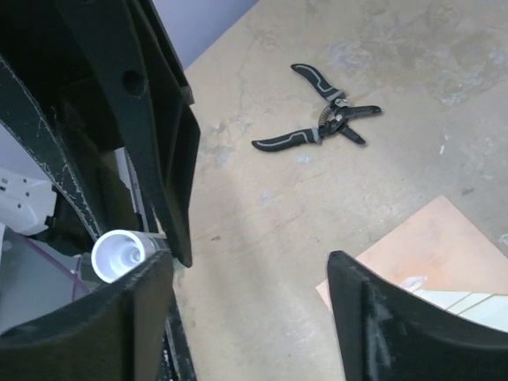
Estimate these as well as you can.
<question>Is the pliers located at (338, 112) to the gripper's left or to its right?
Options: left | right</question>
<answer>right</answer>
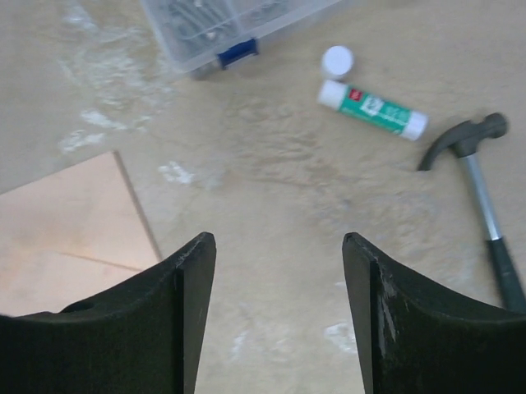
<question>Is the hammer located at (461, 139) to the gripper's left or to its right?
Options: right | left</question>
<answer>right</answer>
